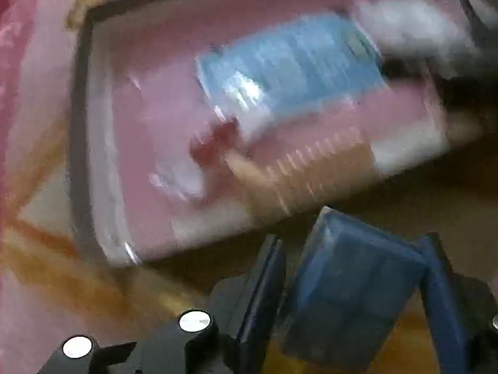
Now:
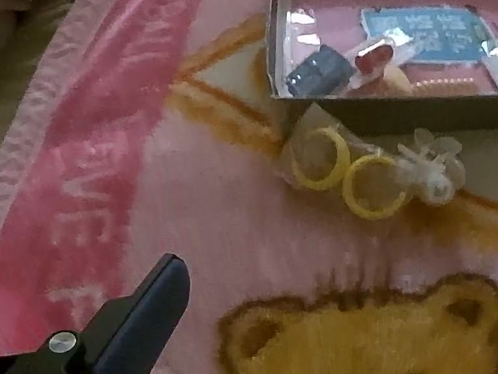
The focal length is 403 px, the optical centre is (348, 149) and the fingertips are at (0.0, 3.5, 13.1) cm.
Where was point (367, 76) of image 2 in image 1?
[210, 173]
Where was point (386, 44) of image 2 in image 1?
[228, 113]
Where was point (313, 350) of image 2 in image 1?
out of view
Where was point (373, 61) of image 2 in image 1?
[214, 149]
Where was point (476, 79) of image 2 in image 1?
[363, 127]
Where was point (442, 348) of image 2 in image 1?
out of view
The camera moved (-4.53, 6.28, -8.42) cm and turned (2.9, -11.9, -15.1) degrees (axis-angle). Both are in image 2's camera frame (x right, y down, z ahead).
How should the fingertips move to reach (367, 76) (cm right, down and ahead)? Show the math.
Same point in image 1: (210, 173)
Lens distortion: small
Corrected for the turn = (210, 173) rotated by (-2.9, 11.9, 15.1) degrees = (293, 167)
Disparity in y = 167 - 76 = 91 px
Pixels from centre = 167 - 149 = 18 px
Depth = (focal length * move down - pixels from centre * move ahead) / disparity = (403 * 6.28 - 18 * (-8.42)) / 91 = (2530.84 - (-151.56)) / 91 = 2682.4 / 91 = 29.5 cm
Right of the camera = (x - centre x) * depth / focal length = (367 - 348) * 29.5 / 403 = 1.4 cm
Down from the camera = (y - centre y) * depth / focal length = (76 - 149) * 29.5 / 403 = -5.3 cm
Offset = (right, down, depth) - fingertips = (1.4, -5.3, 29.5) - (0.0, 3.5, 13.1) = (1.4, -8.8, 16.4) cm
Between the fingers? no
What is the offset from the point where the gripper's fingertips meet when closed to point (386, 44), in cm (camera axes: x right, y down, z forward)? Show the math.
Same point in image 1: (228, 113)
Lens distortion: small
Corrected for the turn = (228, 113) rotated by (-2.9, 11.9, 15.1) degrees = (325, 116)
Disparity in y = 116 - 44 = 72 px
Pixels from centre = 116 - 149 = -33 px
Depth = (focal length * move down - pixels from centre * move ahead) / disparity = (403 * 6.28 - (-33) * (-8.42)) / 72 = (2530.84 - 277.86) / 72 = 2252.98 / 72 = 31.3 cm
Right of the camera: about 3.1 cm
Down from the camera: about -8.4 cm
Offset = (right, down, depth) - fingertips = (3.1, -8.4, 31.3) - (0.0, 3.5, 13.1) = (3.1, -11.9, 18.2) cm
Between the fingers? no
